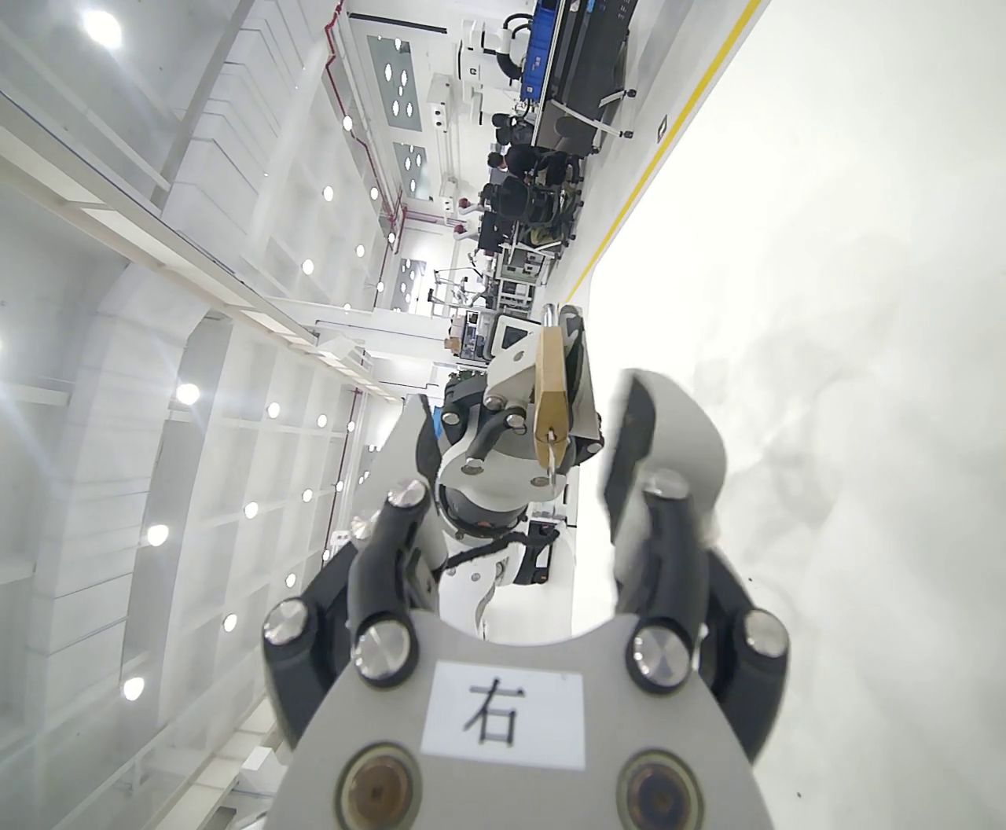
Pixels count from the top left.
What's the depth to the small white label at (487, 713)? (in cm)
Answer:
Roughly 6.1 centimeters
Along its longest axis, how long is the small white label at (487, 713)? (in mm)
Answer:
Roughly 27 millimeters
